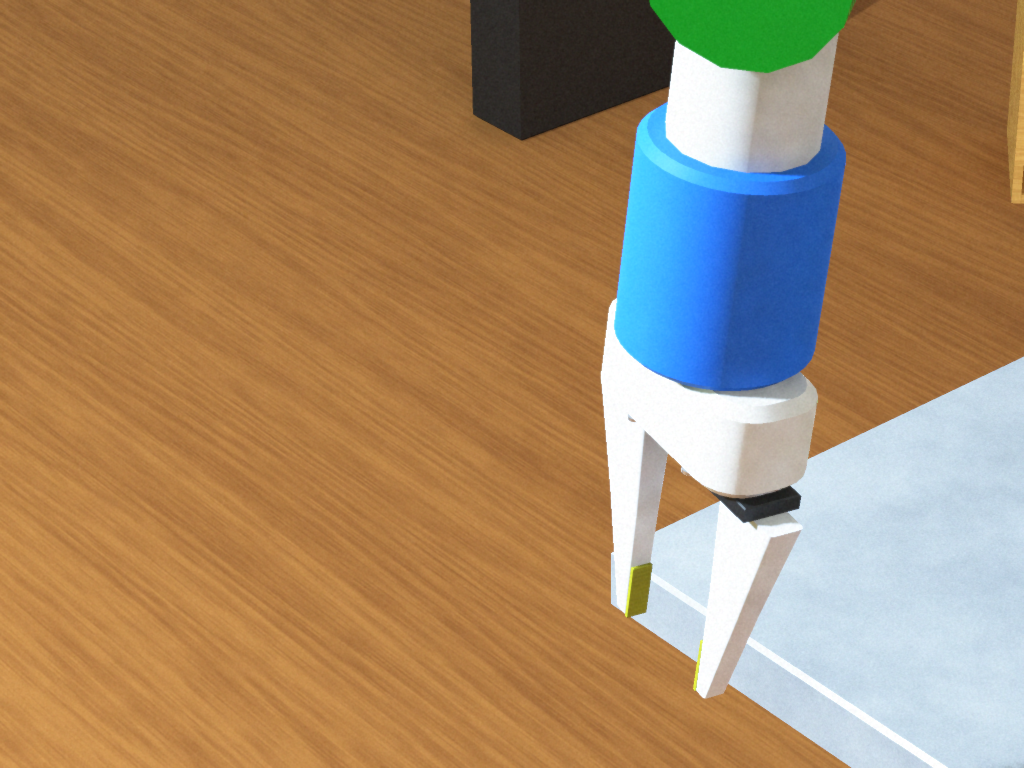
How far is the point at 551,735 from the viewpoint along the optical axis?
2159 millimetres

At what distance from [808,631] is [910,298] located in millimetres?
1579

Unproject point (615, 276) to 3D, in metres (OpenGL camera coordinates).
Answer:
(0.099, 0.103, -2.768)

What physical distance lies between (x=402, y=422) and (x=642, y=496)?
154.8 centimetres

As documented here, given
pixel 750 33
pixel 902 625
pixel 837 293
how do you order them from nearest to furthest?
pixel 750 33
pixel 902 625
pixel 837 293

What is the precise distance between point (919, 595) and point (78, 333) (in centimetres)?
160.4

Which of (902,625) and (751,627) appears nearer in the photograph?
(751,627)

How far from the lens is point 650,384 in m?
0.948

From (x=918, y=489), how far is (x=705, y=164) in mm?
410

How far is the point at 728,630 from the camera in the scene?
96.7 cm

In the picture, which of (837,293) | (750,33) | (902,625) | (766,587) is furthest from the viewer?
(837,293)

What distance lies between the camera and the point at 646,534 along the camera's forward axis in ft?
3.327

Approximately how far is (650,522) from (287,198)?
6.366 ft

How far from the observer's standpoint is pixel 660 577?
3.968 feet

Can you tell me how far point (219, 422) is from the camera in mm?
2549

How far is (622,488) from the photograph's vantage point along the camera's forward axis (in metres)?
1.010

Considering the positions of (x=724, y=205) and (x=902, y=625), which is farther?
(x=902, y=625)

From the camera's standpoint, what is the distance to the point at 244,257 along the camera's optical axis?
281.2 centimetres

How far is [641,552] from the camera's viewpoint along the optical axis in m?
1.018

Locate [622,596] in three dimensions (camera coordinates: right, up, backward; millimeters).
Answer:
(39, -75, -1028)

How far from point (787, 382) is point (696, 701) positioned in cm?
128.6

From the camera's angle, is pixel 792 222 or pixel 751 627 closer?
pixel 792 222

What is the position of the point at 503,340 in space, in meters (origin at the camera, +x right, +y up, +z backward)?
(-0.008, 0.040, -2.666)
